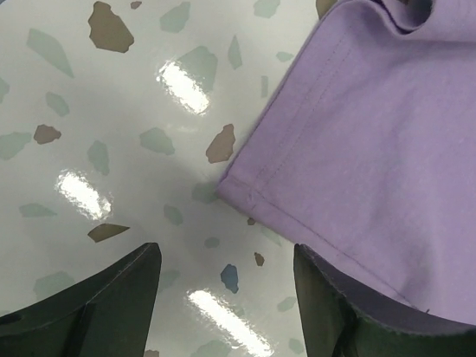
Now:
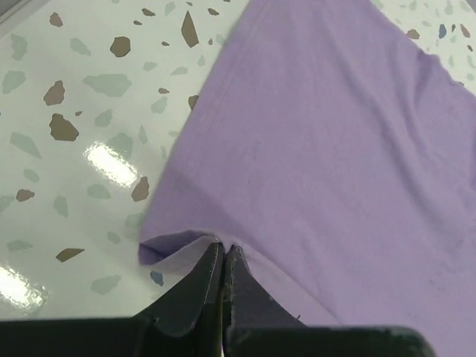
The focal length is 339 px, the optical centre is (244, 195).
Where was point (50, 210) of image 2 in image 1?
[83, 163]
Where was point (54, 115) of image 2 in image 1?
[96, 4]
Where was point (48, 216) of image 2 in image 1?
[80, 171]
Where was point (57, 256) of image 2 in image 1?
[90, 233]
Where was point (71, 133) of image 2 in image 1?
[122, 38]
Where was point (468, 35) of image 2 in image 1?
out of view
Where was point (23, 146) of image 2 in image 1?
[47, 53]
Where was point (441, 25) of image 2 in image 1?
out of view
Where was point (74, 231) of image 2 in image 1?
[116, 199]
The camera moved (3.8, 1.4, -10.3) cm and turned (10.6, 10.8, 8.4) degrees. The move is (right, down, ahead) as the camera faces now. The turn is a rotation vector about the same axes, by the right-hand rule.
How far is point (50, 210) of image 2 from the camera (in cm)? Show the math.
Match in image 1: (83, 163)
Lens distortion: small
With the camera's turn undone = (83, 163) rotated by (-10.6, -10.8, -8.4) degrees = (-4, 258)
Parallax in x = -4 - 50 = -54 px
Pixels from centre = -4 - 244 = -248 px
Depth = (focal length × move right - pixels from centre × move ahead) / parallax = (339 × 3.8 - (-248) × (-10.3)) / (-54) = (1288.2 - 2554.4) / (-54) = -1266.2 / (-54) = 23.4 cm
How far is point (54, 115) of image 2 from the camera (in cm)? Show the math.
Match in image 1: (96, 4)
Lens distortion: small
With the camera's turn undone = (96, 4) rotated by (-10.6, -10.8, -8.4) degrees = (5, 92)
Parallax in x = 5 - 54 = -49 px
Pixels from centre = 5 - 244 = -239 px
Depth = (focal length × move right - pixels from centre × move ahead) / parallax = (339 × 3.8 - (-239) × (-10.3)) / (-49) = (1288.2 - 2461.7) / (-49) = -1173.5 / (-49) = 23.9 cm
